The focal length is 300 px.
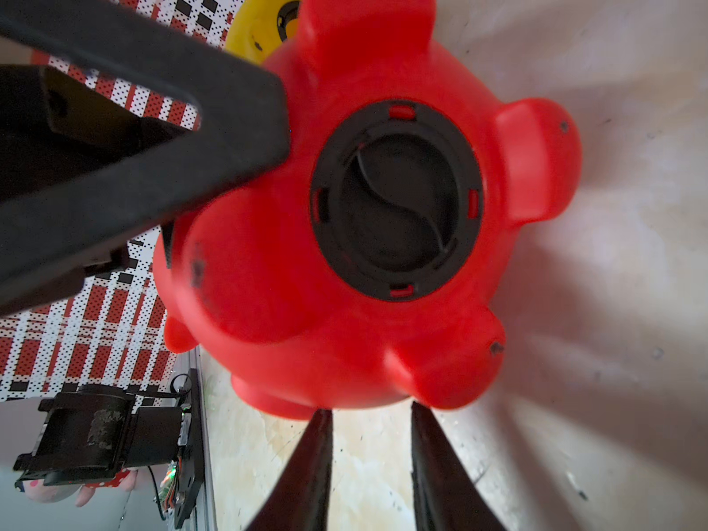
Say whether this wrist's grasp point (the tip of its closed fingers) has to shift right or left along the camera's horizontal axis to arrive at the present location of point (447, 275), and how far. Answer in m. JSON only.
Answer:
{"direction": "right", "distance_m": 0.018}

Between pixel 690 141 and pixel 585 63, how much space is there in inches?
1.84

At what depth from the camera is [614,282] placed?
8.2 centimetres

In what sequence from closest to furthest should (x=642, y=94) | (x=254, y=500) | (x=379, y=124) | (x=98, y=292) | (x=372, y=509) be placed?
(x=379, y=124), (x=642, y=94), (x=372, y=509), (x=254, y=500), (x=98, y=292)

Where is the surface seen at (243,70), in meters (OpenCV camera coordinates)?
(-0.020, -0.033, 0.055)

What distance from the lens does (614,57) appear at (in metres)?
0.10

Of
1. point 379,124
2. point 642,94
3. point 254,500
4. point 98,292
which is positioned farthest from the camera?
point 98,292

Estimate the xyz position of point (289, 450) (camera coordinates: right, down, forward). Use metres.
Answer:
(-0.044, 0.119, 0.210)

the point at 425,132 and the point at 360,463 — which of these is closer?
the point at 425,132

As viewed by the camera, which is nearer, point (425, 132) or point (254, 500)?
point (425, 132)

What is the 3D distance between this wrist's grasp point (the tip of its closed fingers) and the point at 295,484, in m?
0.03

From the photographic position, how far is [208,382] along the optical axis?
420mm

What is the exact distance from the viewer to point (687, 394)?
6.7 centimetres

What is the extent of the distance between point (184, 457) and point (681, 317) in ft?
1.54

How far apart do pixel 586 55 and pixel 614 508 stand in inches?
5.28

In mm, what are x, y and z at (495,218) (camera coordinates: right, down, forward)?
(36, -11, 72)

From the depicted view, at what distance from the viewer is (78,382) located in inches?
24.57

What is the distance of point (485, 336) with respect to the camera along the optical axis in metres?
0.07

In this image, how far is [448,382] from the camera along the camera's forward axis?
6.6cm

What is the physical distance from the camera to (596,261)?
8.7 centimetres

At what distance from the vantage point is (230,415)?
318mm

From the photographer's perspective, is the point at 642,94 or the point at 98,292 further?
the point at 98,292

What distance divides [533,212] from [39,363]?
2.728 ft

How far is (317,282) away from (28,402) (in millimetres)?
413

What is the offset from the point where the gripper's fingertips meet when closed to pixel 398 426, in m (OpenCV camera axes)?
(0.016, 0.020, 0.041)

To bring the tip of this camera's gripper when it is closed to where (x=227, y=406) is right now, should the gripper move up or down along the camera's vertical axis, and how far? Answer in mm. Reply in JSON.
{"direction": "down", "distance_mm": 93}

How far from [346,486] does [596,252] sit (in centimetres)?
15.0
